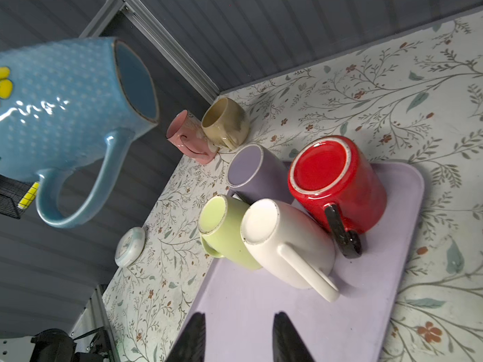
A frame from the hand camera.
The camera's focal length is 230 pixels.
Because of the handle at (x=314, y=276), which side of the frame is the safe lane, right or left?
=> Left
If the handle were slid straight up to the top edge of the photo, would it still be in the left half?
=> No
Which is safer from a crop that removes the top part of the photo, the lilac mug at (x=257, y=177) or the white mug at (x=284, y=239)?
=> The white mug
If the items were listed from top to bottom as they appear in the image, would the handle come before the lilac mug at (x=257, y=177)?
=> No
